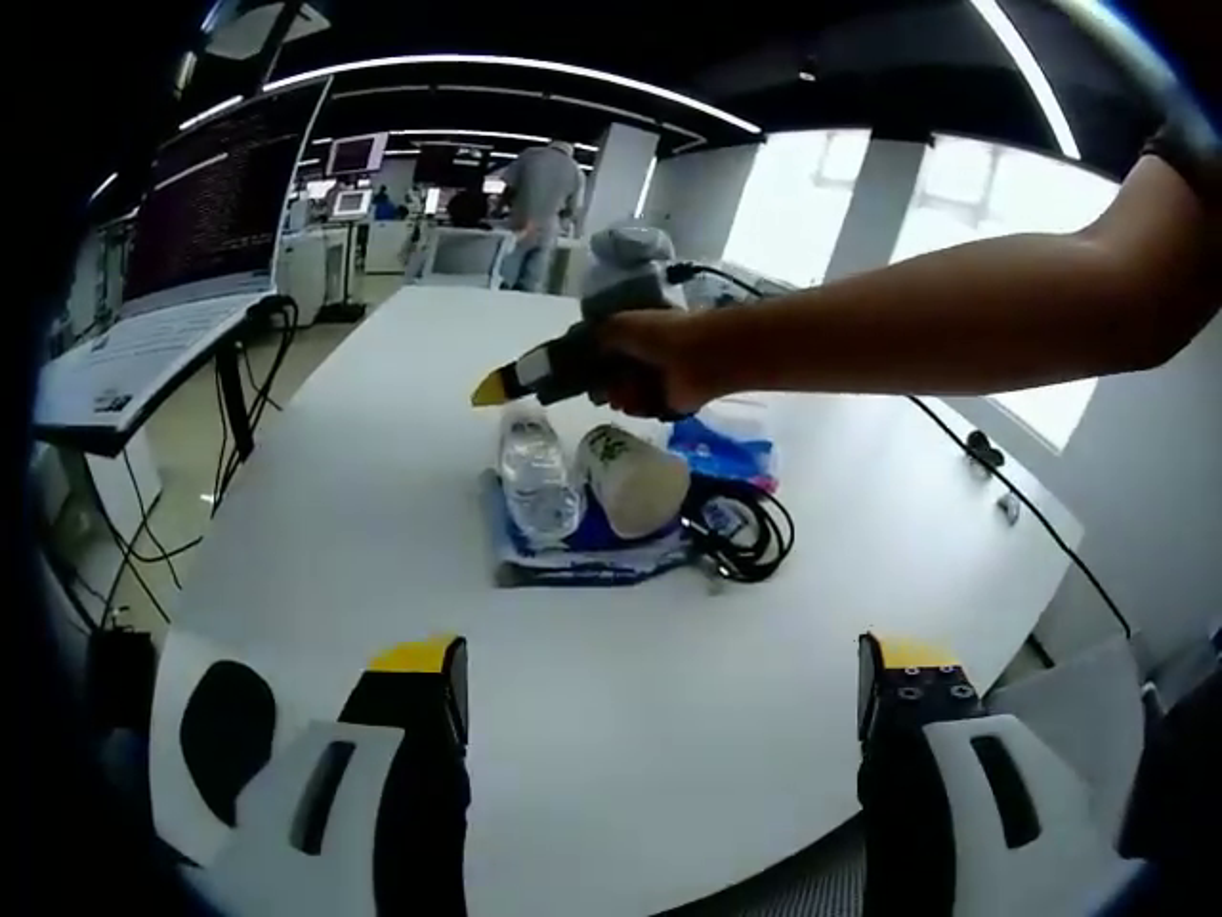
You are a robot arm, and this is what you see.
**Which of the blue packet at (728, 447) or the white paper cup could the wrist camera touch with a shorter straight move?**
the white paper cup

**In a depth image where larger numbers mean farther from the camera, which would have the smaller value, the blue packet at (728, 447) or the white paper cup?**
the white paper cup

